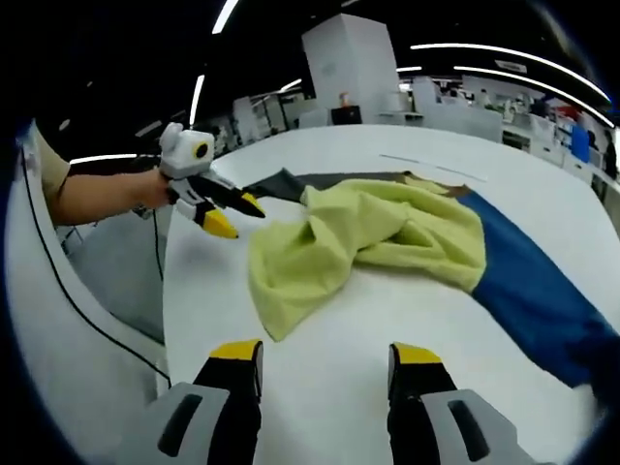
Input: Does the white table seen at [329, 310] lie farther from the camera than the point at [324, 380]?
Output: yes
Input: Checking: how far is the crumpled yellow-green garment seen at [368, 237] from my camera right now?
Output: approximately 0.188 m
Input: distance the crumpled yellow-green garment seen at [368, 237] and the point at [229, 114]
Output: approximately 5.815 m
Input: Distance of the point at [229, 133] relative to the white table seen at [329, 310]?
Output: approximately 5.762 m
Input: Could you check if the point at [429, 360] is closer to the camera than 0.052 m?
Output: no
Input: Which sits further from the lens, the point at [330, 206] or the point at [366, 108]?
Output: the point at [366, 108]
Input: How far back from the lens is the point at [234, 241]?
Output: approximately 0.298 m
